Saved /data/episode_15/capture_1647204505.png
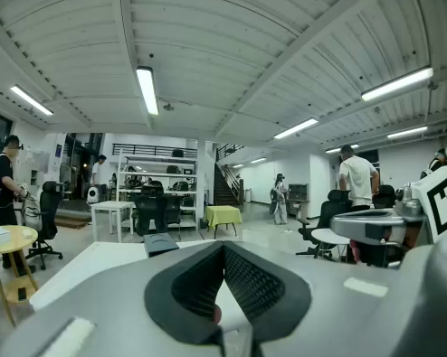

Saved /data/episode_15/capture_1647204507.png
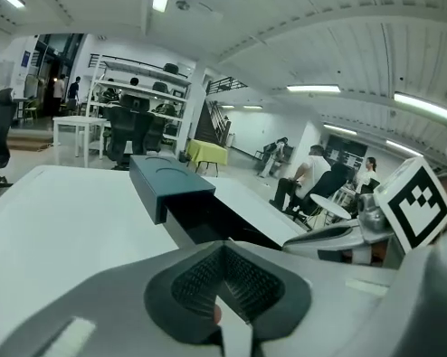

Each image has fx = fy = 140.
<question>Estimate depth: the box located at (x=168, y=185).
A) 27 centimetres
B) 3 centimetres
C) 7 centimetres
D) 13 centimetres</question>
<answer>A</answer>
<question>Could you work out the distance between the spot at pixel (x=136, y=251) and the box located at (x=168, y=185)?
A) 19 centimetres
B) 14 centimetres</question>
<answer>B</answer>
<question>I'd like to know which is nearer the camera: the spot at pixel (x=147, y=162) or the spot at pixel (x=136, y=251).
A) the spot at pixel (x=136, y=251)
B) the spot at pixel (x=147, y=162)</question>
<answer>A</answer>
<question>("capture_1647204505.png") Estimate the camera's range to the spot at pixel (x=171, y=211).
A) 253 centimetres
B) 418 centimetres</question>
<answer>A</answer>
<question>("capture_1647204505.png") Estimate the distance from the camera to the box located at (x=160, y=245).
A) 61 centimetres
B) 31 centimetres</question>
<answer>A</answer>
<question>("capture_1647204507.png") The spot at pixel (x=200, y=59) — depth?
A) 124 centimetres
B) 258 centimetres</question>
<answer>B</answer>
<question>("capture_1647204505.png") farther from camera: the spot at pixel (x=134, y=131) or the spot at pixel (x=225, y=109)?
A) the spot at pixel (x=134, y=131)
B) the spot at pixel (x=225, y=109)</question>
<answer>A</answer>
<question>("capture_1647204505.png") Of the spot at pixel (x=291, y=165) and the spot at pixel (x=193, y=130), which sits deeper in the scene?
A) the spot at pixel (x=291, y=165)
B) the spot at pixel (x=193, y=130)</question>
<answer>A</answer>
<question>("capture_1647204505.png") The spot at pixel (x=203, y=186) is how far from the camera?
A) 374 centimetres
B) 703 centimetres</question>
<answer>A</answer>
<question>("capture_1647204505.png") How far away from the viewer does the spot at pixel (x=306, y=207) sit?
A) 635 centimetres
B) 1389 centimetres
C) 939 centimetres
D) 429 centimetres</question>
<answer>D</answer>
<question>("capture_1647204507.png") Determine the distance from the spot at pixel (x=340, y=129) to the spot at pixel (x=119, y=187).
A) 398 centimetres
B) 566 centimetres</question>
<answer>B</answer>
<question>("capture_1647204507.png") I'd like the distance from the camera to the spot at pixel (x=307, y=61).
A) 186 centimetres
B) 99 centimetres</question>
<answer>A</answer>
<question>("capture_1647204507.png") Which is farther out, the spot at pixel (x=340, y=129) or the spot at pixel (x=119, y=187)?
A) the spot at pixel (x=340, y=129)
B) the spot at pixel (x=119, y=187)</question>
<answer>A</answer>
